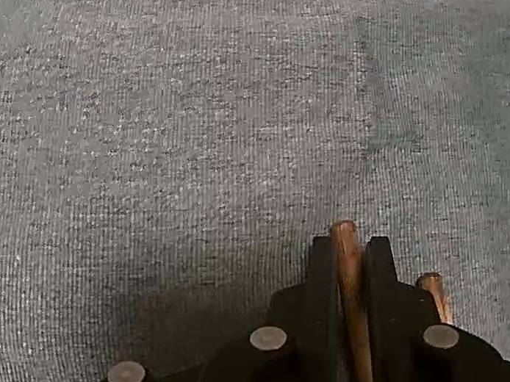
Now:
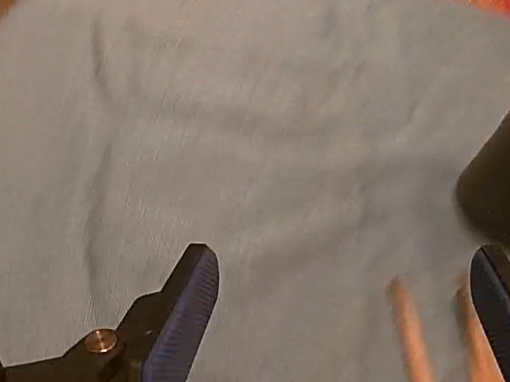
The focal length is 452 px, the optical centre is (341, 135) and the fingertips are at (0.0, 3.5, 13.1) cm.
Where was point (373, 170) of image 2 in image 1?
[383, 31]
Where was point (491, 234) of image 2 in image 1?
out of view
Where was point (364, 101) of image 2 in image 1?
out of view
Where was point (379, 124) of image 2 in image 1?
out of view
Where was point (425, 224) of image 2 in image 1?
[478, 148]
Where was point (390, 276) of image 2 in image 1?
[423, 267]
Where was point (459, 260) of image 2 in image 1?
out of view
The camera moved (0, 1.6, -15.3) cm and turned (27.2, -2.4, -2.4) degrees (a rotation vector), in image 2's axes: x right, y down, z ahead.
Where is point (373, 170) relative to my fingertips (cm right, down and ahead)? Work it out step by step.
Same point in image 1: (383, 31)
Lens distortion: small
With the camera's turn undone = (383, 31) rotated by (-27.2, 2.4, 2.4) degrees = (403, 252)
Disparity in y = 252 - 170 = 82 px
Pixels from centre = 252 - 135 = 117 px
Depth = (focal length * move down - pixels from centre * move ahead) / disparity = (452 * 1.6 - 117 * (-15.3)) / 82 = (723.2 - (-1790.1)) / 82 = 2513.3 / 82 = 30.7 cm
Right of the camera = (x - centre x) * depth / focal length = (373 - 341) * 30.7 / 452 = 2.2 cm
Down from the camera = (y - centre y) * depth / focal length = (170 - 135) * 30.7 / 452 = 2.4 cm
Offset = (right, down, depth) - fingertips = (2.2, 2.4, 30.7) - (0.0, 3.5, 13.1) = (2.2, -1.1, 17.6) cm
Between the fingers? no
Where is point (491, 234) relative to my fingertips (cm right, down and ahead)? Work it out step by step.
Same point in image 1: out of view, so can't triangulate
Depth by eye ~ 29.0 cm
Right of the camera ~ 10.2 cm
Down from the camera ~ 6.7 cm
Offset = (right, down, depth) - fingertips = (10.2, 6.7, 29.0) - (0.0, 3.5, 13.1) = (10.2, 3.2, 15.9) cm
Between the fingers? no
